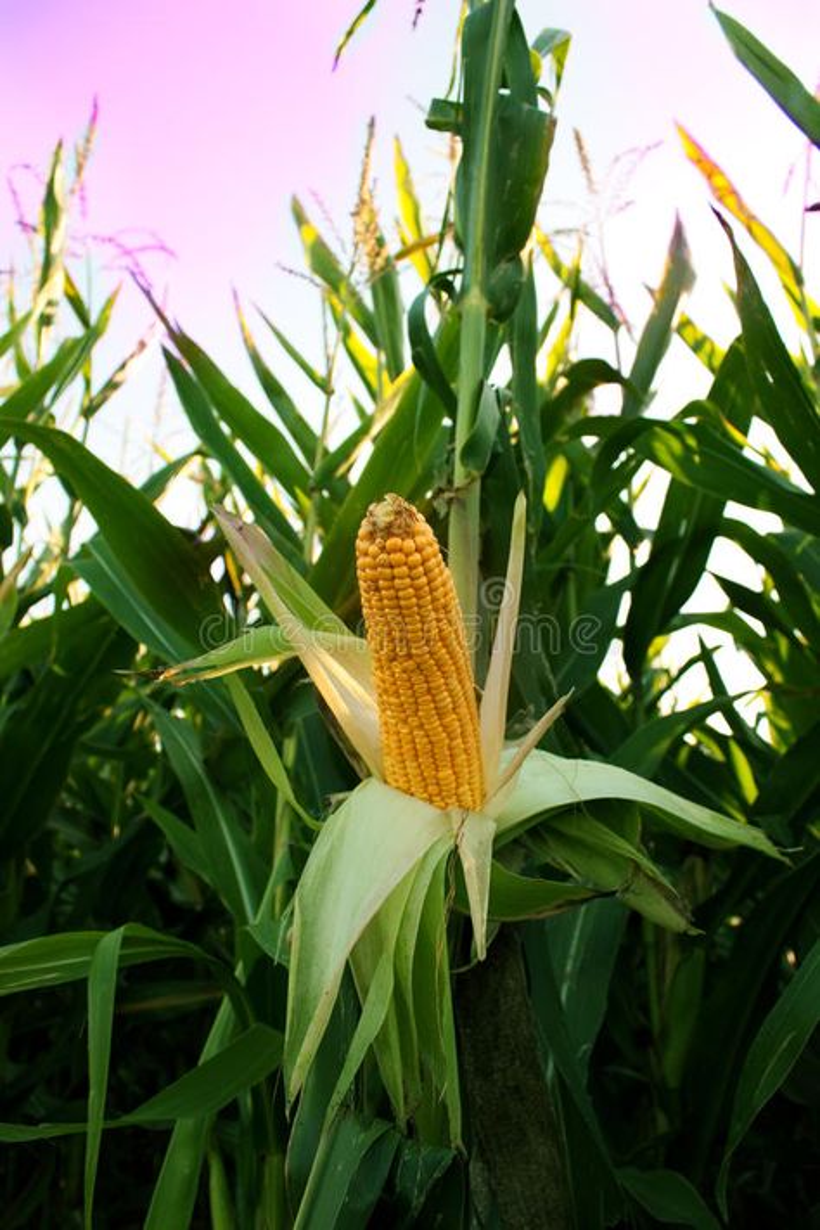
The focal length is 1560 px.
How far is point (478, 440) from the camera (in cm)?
97.1
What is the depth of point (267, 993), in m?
1.08
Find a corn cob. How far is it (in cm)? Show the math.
Pixel: (419, 658)
Edges: (388, 495), (447, 807)
Span in pixels = √((447 − 388)² + (807 − 495)²) = 318 px
Real span ≈ 17.0 cm
Distance from the camera = focal length × real span / span in pixels = 1560 × 17.0 / 318 = 83.4 cm
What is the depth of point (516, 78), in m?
1.09
